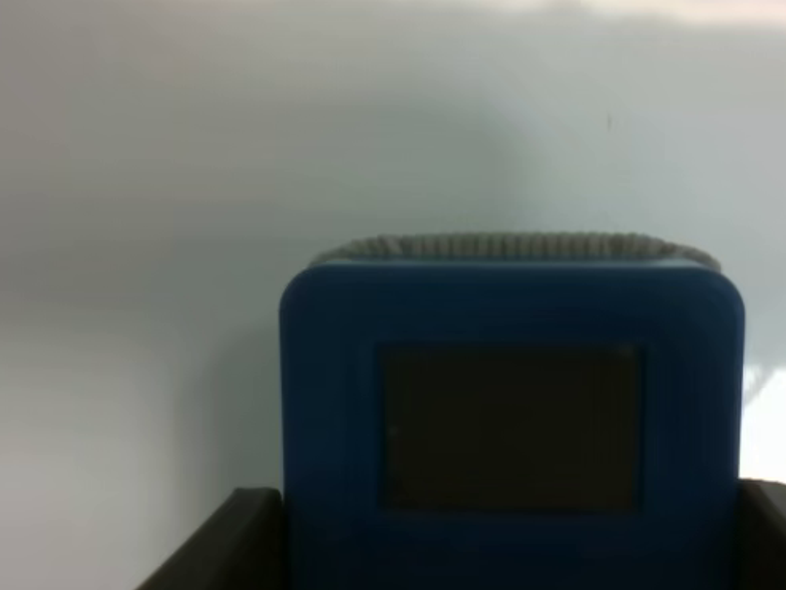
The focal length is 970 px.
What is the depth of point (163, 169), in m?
0.175
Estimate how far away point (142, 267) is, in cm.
17.7
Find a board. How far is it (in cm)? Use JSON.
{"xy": [449, 113], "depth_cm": 17.6}
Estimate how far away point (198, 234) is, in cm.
17.6
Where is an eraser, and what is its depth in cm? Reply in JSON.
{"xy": [511, 431], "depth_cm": 11.9}
